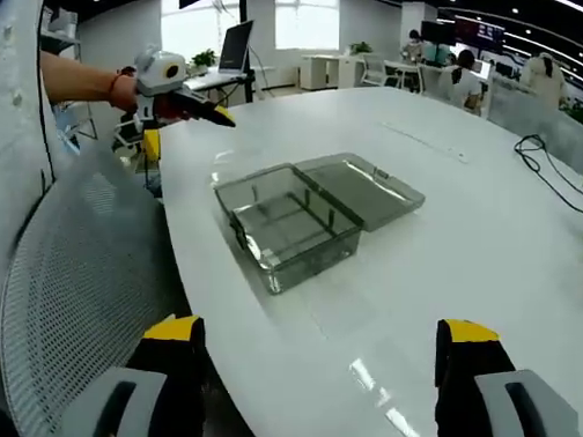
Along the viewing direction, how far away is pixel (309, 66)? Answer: 412.8 cm.
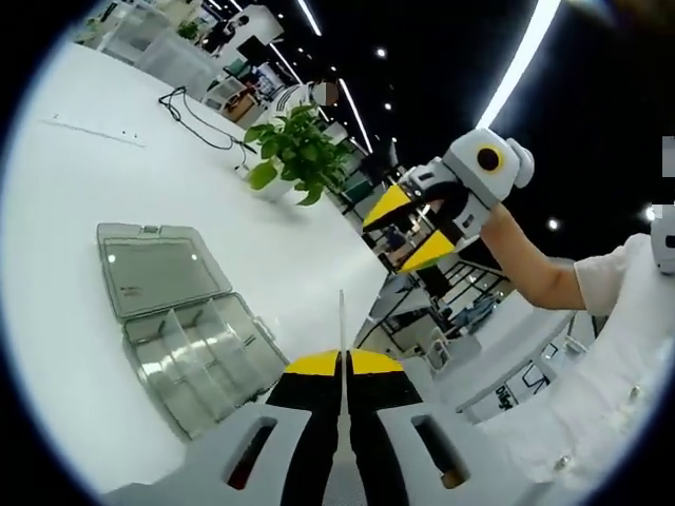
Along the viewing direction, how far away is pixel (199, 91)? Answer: 67.3 cm.
